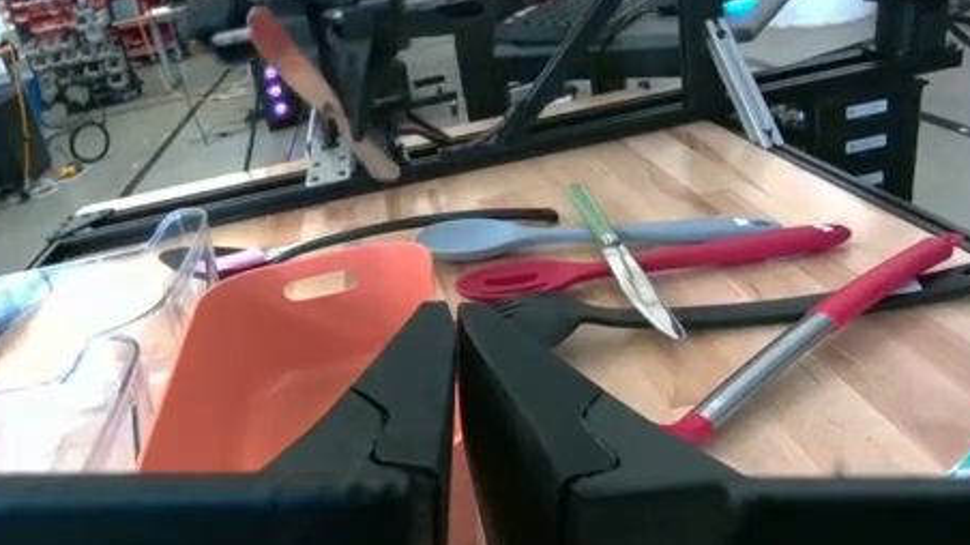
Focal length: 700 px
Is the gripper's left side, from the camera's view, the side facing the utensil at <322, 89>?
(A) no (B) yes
B
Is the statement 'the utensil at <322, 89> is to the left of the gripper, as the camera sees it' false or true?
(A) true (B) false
A
